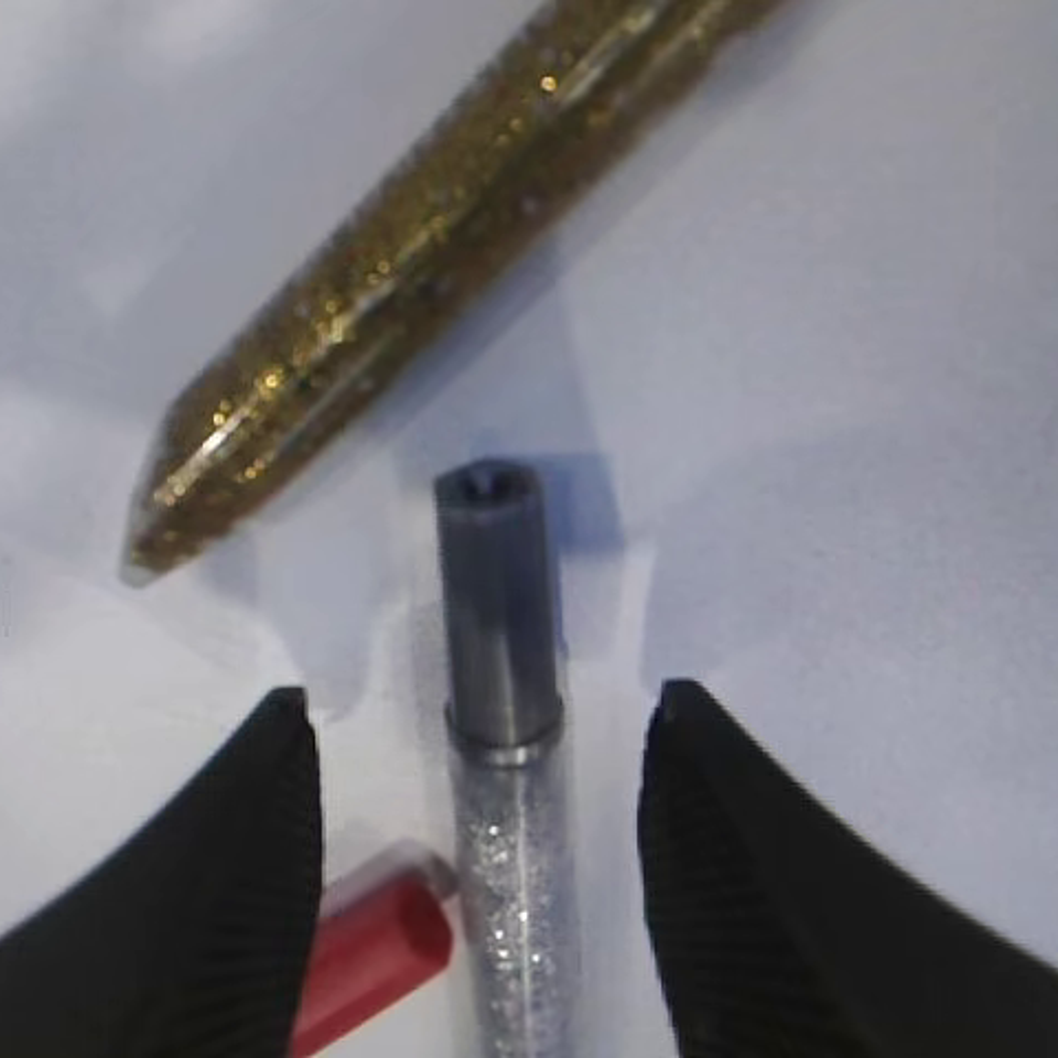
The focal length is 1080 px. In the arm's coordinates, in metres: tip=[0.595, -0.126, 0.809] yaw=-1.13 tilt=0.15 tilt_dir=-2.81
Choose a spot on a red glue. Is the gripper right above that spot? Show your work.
Red glue: at (366, 957)
Spot straight below the gripper: (477, 715)
Offset right in the picture ≈ -0.014 m
Offset up in the picture ≈ -0.040 m
Picture right, in the arm's axes = (cos(yaw), sin(yaw)) = (cos(-1.13), sin(-1.13)) = (0.427, -0.904)
Picture up, in the arm's axes = (-sin(yaw), cos(yaw)) = (0.904, 0.427)
Move = offset right × picture right + offset up × picture up = -0.014 × (0.427, -0.904) + (-0.040) × (0.904, 0.427) = (-0.042, -0.004) m
New position = tip + move = (0.595, -0.126) + (-0.042, -0.004) = (0.553, -0.130) m
Length of the move = √((-0.042)² + (-0.004)²) = 0.042 m
Lined up (within 0.02 m)? 0.042 ≥ 0.02, so no
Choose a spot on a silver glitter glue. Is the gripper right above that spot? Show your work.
Silver glitter glue: at (505, 728)
Spot straight below the gripper: (477, 715)
Offset right in the picture ≈ 0.003 m
Offset up in the picture ≈ 0.002 m
Picture right, in the arm's axes = (cos(yaw), sin(yaw)) = (cos(-1.13), sin(-1.13)) = (0.427, -0.904)
Picture up, in the arm's axes = (-sin(yaw), cos(yaw)) = (0.904, 0.427)
Move = offset right × picture right + offset up × picture up = 0.003 × (0.427, -0.904) + 0.002 × (0.904, 0.427) = (0.003, -0.002) m
New position = tip + move = (0.595, -0.126) + (0.003, -0.002) = (0.598, -0.128) m
Length of the move = √(0.003² + (-0.002)²) = 0.004 m
Lined up (within 0.02 m)? 0.004 < 0.02, so yes
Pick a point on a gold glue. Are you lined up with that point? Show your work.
Gold glue: at (415, 245)
Spot straight below the gripper: (477, 715)
Offset right in the picture ≈ -0.005 m
Offset up in the picture ≈ 0.054 m
Picture right, in the arm's axes = (cos(yaw), sin(yaw)) = (cos(-1.13), sin(-1.13)) = (0.427, -0.904)
Picture up, in the arm's axes = (-sin(yaw), cos(yaw)) = (0.904, 0.427)
Move = offset right × picture right + offset up × picture up = -0.005 × (0.427, -0.904) + 0.054 × (0.904, 0.427) = (0.047, 0.028) m
New position = tip + move = (0.595, -0.126) + (0.047, 0.028) = (0.642, -0.098) m
Length of the move = √(0.047² + 0.028²) = 0.055 m
Lined up (within 0.02 m)? 0.055 ≥ 0.02, so no
